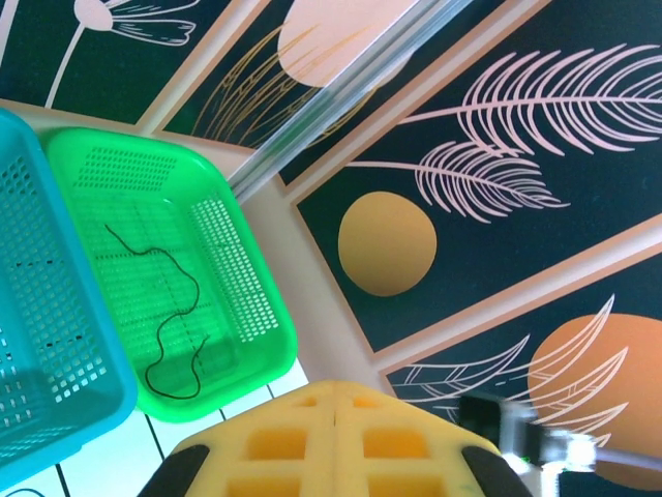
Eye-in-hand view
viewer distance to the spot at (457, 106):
61.4 cm
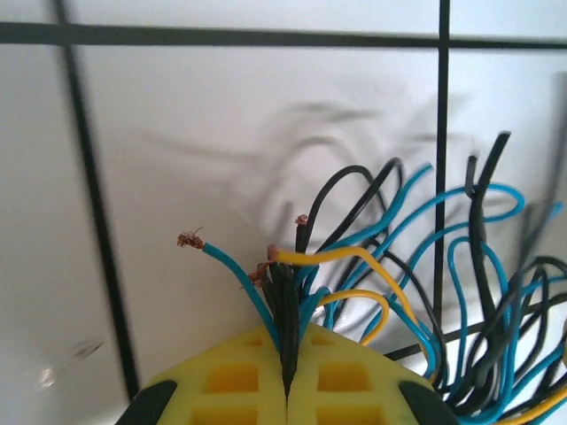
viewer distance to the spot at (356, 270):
10.5 cm
